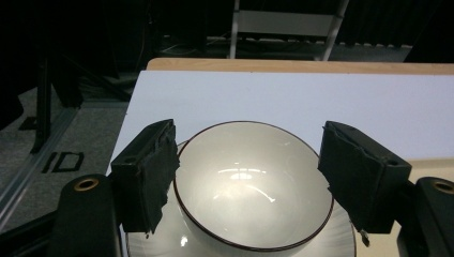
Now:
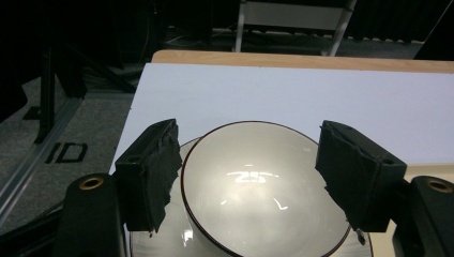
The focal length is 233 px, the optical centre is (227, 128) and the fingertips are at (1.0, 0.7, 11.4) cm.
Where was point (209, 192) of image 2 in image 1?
[201, 188]
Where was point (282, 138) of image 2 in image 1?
[270, 137]
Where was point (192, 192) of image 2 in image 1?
[184, 188]
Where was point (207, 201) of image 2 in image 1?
[199, 196]
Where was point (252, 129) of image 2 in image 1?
[241, 128]
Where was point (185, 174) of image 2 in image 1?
[177, 171]
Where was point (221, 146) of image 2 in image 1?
[211, 144]
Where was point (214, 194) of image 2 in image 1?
[206, 190]
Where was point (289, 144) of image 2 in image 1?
[277, 141]
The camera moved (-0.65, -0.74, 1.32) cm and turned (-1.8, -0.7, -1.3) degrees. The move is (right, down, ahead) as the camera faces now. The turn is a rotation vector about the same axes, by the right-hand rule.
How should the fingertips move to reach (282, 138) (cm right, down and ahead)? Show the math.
In image 1: (270, 137)
Lens distortion: small
Corrected for the turn = (270, 137) rotated by (1.8, 0.7, 1.3) degrees = (273, 131)
Shift in x = 273 - 282 = -9 px, too small to triangulate
Depth ≈ 19.9 cm
Right of the camera = (x - centre x) × depth / focal length = (282 - 227) × 19.9 / 233 = 4.7 cm
Down from the camera = (y - centre y) × depth / focal length = (138 - 128) × 19.9 / 233 = 0.9 cm
Offset = (right, down, depth) - fingertips = (4.7, 0.9, 19.9) - (1.0, 0.7, 11.4) = (3.7, 0.2, 8.5) cm
If I closed now, would that point be between the fingertips? no
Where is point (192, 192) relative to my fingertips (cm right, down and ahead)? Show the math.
In image 1: (184, 188)
Lens distortion: small
Corrected for the turn = (184, 188) rotated by (1.8, 0.7, 1.3) degrees = (186, 179)
Shift in y = 179 - 192 = -13 px
Pixels from centre = 179 - 128 = 51 px
Depth = (focal length × move down - pixels from centre × move ahead) / shift = (233 × (-0.74) - 51 × 1.32) / (-13) = (-172.42 - 67.32) / (-13) = -239.74 / (-13) = 18.4 cm
Right of the camera = (x - centre x) × depth / focal length = (192 - 227) × 18.4 / 233 = -2.8 cm
Down from the camera = (y - centre y) × depth / focal length = (192 - 128) × 18.4 / 233 = 5.1 cm
Offset = (right, down, depth) - fingertips = (-2.8, 5.1, 18.4) - (1.0, 0.7, 11.4) = (-3.8, 4.4, 7.0) cm
If I closed now, would that point be between the fingertips? no
